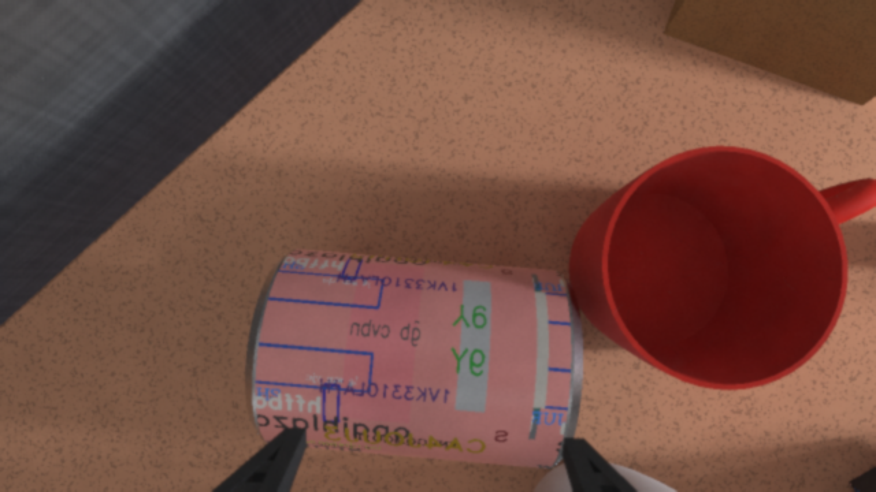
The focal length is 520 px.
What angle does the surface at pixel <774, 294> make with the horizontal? 86 degrees
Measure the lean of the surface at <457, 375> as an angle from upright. 89 degrees
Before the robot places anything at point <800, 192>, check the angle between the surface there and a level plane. 88 degrees
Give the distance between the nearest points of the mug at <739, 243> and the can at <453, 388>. 0.3 inches
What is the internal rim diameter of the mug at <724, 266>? 3.1 inches
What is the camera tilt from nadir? 3 degrees
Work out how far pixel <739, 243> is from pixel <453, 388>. 5.8 inches
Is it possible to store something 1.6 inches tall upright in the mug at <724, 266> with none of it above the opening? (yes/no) yes
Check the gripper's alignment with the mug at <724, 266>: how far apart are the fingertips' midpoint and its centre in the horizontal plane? 4.1 inches
